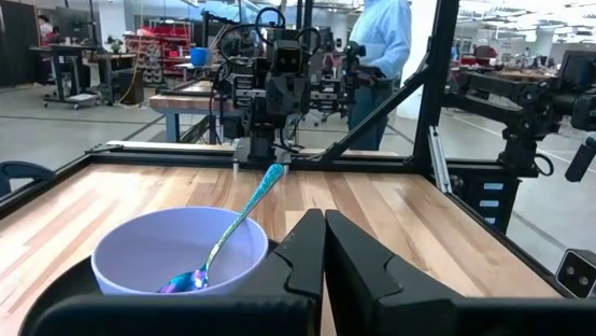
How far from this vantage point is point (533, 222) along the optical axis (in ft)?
9.182

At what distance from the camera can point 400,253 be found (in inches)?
18.64

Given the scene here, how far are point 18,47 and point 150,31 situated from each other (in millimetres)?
1895

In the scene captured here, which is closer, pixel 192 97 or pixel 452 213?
pixel 452 213

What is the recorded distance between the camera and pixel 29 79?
16.542 feet

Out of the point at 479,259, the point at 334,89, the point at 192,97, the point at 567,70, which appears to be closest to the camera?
the point at 479,259

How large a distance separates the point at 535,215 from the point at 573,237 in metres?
0.342

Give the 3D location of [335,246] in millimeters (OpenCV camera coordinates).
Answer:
(9, 19, 85)

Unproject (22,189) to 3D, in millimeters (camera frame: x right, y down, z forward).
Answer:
(-446, 34, 556)

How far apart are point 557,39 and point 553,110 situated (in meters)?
5.079

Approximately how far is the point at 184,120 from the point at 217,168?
1597 millimetres

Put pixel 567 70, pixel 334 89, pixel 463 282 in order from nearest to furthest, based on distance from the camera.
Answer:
pixel 463 282 → pixel 334 89 → pixel 567 70

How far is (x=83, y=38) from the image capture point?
498.7cm

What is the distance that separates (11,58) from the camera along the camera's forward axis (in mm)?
4806

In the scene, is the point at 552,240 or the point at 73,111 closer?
the point at 552,240

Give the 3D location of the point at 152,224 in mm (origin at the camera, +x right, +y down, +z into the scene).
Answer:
(-152, 59, 361)

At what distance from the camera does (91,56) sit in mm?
4954

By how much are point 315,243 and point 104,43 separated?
602.7 centimetres

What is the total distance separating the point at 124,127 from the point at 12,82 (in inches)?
79.26

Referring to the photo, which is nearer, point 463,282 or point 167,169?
point 463,282

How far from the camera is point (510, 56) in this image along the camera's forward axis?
4.789 m

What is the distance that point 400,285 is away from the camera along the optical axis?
0.062 meters

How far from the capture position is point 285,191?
66.4 centimetres
